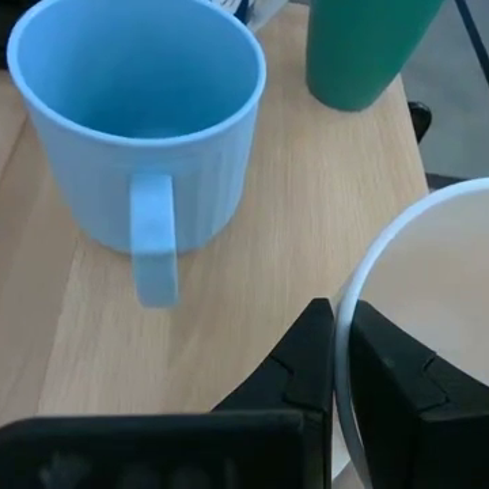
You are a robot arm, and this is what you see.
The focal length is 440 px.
- Seen from the wrist camera, is moving the light blue cup seen at (137, 72) toward the dark green cup seen at (367, 33) a move to the right or to the left?
- Right.
- As seen in the frame, should the handle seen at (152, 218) be carried up or down to reach the light blue cup seen at (137, 72)?
- Up.
- to bring the dark green cup seen at (367, 33) to the handle, closer to camera or farther from camera?
- Closer.
- Which way must the dark green cup seen at (367, 33) move to reach the handle, left or right?
- Left.
- Would the handle be too wide for fingers opened to 3 centimeters? True or false?
- False.
- vertically in the picture, does the handle go down or up to reach the dark green cup seen at (367, 33)?
- Up.
